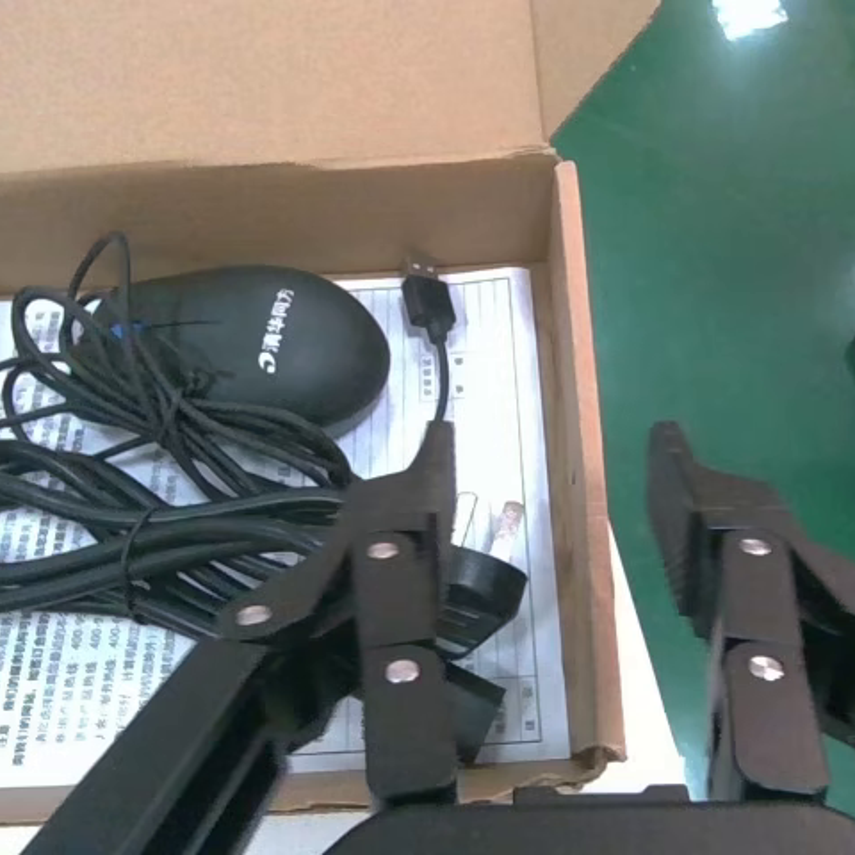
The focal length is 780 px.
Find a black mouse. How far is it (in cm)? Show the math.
Location: (259, 321)
Opposite edges: (130, 305), (388, 365)
Size in pixels = sqrt((388 - 130)^2 + (365 - 305)^2) = 265 px
Actual size ≈ 8.3 cm
Distance from the camera = focal length * actual size / size in pixels = 780 * 8.3 / 265 = 24.4 cm
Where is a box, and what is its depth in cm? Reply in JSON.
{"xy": [310, 134], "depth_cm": 22.6}
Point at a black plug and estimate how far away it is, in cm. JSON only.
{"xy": [426, 293], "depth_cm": 25.3}
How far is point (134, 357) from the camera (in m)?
0.23
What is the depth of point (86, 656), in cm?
22.4
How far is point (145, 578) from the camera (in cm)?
20.5
